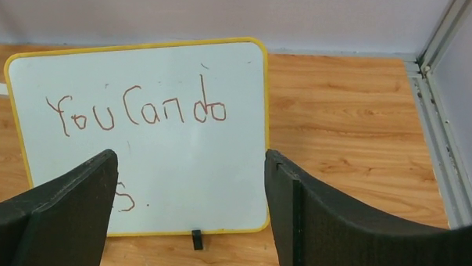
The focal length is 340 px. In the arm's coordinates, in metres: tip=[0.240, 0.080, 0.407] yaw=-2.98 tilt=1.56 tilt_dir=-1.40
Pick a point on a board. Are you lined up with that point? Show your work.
Board: pixel (164, 102)
Spot straight below the gripper: below the picture
Offset right in the picture ≈ -0.067 m
Offset up in the picture ≈ 0.213 m
Picture right, in the arm's axes = (cos(yaw), sin(yaw)) = (cos(-2.98), sin(-2.98)) = (-0.987, -0.161)
Picture up, in the arm's axes = (-sin(yaw), cos(yaw)) = (0.161, -0.987)
Move = offset right × picture right + offset up × picture up = -0.067 × (-0.987, -0.161) + 0.213 × (0.161, -0.987) = (0.100, -0.199) m
Goal = tip + move = (0.240, 0.080) + (0.100, -0.199) = (0.340, -0.119) m
Length of the move = √(0.100² + (-0.199)²) = 0.223 m
Lined up (within 0.02 m)? 0.223 ≥ 0.02, so no
